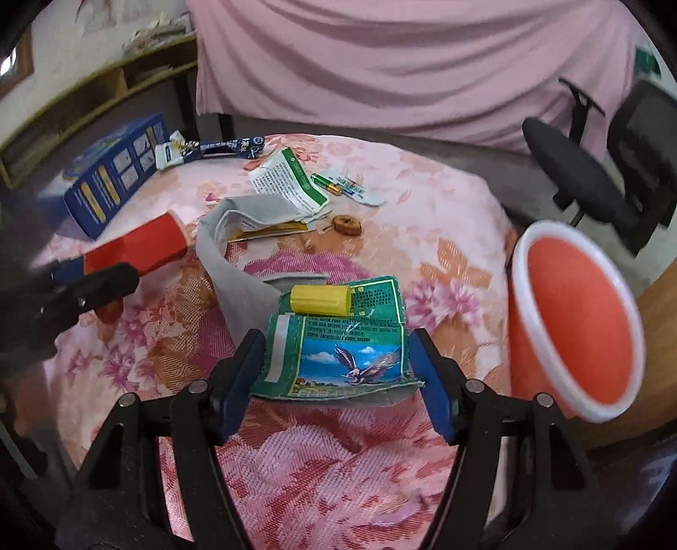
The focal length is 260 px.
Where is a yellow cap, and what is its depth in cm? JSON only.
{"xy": [321, 299], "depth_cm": 12.3}
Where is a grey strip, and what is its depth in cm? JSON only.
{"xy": [236, 270], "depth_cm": 13.8}
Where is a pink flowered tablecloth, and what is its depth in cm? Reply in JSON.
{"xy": [423, 220], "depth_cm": 24.1}
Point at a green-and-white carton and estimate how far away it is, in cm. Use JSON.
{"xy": [291, 182], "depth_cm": 22.2}
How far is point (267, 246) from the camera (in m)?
0.19
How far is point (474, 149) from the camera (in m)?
0.90
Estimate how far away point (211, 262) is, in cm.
13.6
